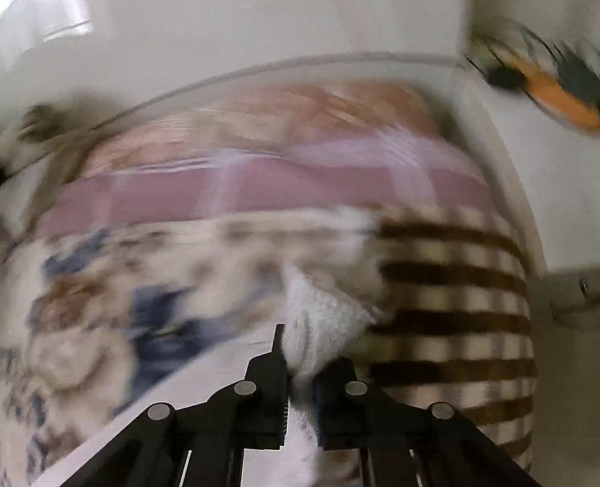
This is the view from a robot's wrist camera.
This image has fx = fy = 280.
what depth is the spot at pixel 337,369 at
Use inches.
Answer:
around 3.5 in
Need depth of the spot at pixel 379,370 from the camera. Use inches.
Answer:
around 6.4 in
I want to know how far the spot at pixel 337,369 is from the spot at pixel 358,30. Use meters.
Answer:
around 0.562 m
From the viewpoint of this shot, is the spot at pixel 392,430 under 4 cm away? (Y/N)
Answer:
N
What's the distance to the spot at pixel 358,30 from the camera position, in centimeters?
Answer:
around 40.9 cm
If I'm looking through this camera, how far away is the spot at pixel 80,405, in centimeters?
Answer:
around 16.2 cm
